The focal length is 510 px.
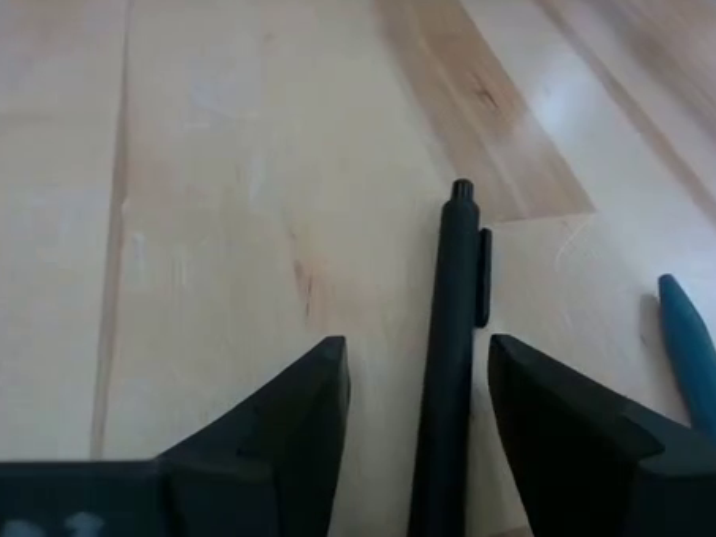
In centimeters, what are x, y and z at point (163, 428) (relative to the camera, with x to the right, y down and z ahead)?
(-3.0, 2.4, 7.8)

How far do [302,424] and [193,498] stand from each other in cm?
3.1

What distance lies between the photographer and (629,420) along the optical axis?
67mm

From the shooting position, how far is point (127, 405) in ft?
0.260

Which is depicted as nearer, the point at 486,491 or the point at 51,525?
the point at 51,525

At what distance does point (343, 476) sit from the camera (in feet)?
0.296

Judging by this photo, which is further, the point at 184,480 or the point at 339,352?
the point at 339,352

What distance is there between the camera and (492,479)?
0.099 meters

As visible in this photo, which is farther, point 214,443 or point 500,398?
point 500,398

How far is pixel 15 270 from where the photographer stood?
0.291 feet

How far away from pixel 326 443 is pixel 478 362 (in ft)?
0.140

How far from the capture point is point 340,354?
0.096 meters

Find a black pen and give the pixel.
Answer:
(457,297)

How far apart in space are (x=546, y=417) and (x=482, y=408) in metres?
0.030

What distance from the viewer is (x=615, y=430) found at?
6.4 cm

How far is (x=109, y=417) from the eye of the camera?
0.078m

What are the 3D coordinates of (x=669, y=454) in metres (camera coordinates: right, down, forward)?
(0.035, 0.021, 0.057)

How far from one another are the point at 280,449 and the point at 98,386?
37 millimetres
